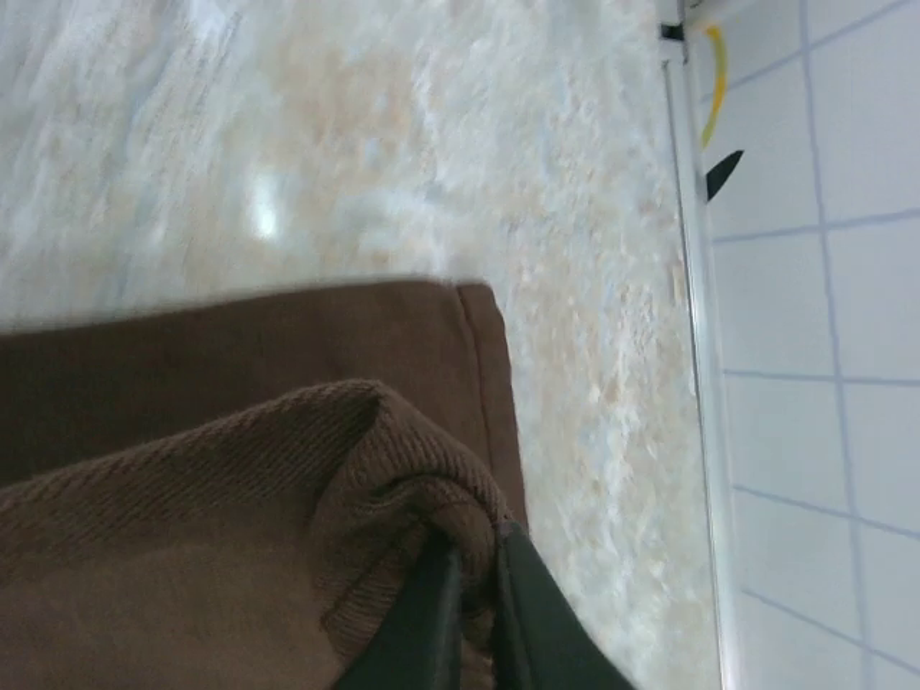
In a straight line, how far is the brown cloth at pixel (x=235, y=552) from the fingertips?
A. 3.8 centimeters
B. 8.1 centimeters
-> B
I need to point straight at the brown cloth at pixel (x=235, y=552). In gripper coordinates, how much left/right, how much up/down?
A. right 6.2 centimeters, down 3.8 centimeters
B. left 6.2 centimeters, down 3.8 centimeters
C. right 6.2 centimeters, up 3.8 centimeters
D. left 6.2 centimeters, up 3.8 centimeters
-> B
